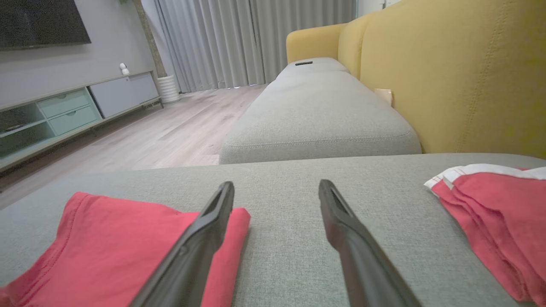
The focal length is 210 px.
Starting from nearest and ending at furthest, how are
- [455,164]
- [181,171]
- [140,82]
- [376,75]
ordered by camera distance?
[455,164], [181,171], [376,75], [140,82]

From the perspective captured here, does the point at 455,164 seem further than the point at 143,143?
No

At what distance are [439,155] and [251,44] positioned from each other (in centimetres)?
361.5

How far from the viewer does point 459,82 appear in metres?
0.423

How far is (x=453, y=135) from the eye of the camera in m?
0.461

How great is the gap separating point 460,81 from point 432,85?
9.6 centimetres

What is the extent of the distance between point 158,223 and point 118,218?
1.87 inches

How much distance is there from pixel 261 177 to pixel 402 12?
833 millimetres

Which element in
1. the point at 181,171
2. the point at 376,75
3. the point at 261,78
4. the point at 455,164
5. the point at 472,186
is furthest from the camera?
the point at 261,78

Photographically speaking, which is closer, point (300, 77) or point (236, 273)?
point (236, 273)

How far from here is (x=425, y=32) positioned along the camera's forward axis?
0.540 m

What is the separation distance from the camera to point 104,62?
241.5 centimetres

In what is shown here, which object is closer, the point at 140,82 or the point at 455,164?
the point at 455,164

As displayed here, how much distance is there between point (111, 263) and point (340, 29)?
111.14 inches

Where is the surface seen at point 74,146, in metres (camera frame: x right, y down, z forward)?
(-1.917, -0.238, 1.960)

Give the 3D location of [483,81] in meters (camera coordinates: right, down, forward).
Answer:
(0.401, -0.171, 0.380)

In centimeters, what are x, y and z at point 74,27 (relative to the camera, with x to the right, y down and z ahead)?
(-200.6, -145.6, 200.1)

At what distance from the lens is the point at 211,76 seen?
3.672 metres

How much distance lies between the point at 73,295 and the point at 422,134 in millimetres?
717

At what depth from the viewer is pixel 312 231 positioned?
0.226m

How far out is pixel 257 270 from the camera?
0.195m

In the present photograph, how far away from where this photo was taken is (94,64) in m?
2.302

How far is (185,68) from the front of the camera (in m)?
3.667
